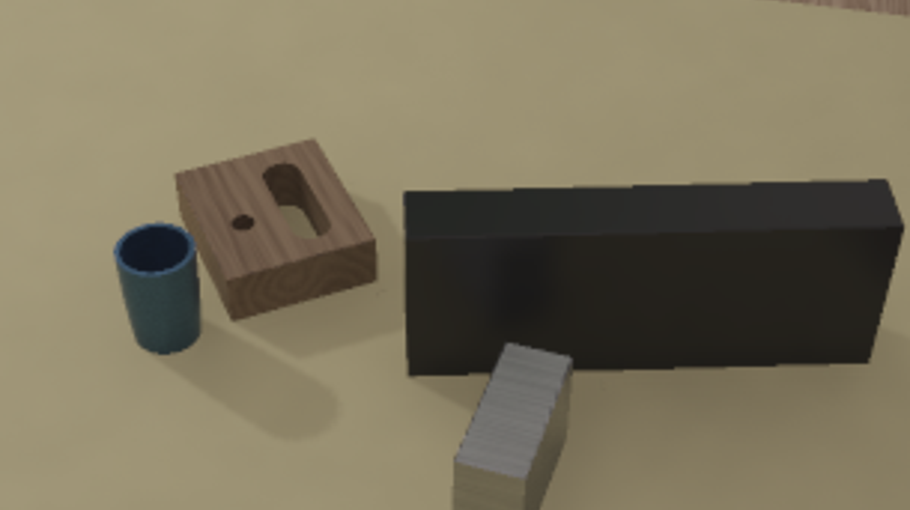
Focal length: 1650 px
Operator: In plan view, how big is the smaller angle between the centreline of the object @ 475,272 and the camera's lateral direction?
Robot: Roughly 3°
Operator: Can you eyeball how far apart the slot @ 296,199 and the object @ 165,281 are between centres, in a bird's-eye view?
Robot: Roughly 7.4 centimeters
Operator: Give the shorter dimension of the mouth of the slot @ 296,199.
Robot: Roughly 1.7 centimeters
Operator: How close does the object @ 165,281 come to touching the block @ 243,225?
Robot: Roughly 1.0 centimeters
